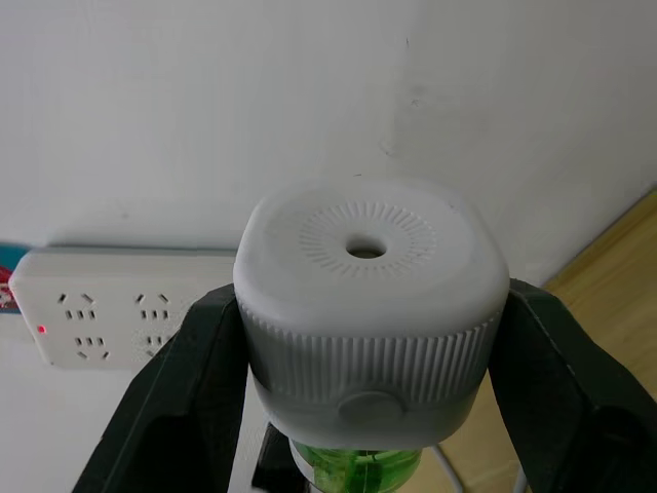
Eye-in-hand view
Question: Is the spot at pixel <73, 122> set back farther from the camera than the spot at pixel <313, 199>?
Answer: yes

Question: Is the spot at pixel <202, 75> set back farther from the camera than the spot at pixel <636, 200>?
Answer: no

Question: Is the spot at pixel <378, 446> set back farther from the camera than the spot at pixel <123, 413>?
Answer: yes

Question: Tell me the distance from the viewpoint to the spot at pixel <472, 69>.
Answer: As far as I can tell, the spot at pixel <472, 69> is 0.169 metres from the camera.

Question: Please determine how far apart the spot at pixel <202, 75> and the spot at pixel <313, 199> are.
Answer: The segment joining the spot at pixel <202, 75> and the spot at pixel <313, 199> has a length of 0.101 metres.

